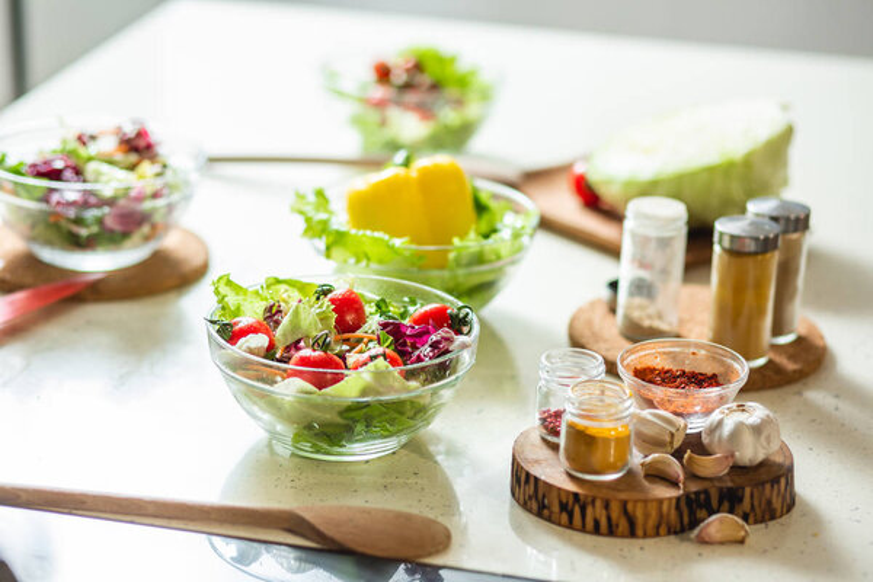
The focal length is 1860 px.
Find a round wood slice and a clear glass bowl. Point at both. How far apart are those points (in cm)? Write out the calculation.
Round wood slice: at (648, 495), depth ≈ 115.3 cm
Clear glass bowl: at (344, 415), depth ≈ 118.2 cm
Gap in the image plane ≈ 19.6 cm
Depth gap = 118.2 - 115.3 = 2.9 cm
Distance = √(gap in the image plane² + depth gap²) = √(19.6² + 2.9²) = 19.8 cm
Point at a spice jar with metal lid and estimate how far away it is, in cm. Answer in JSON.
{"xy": [744, 285], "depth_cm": 134.4}
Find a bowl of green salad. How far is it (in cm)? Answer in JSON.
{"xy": [341, 360], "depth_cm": 120.9}
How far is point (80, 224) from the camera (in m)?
1.467
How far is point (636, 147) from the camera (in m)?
1.669
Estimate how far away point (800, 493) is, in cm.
121.3
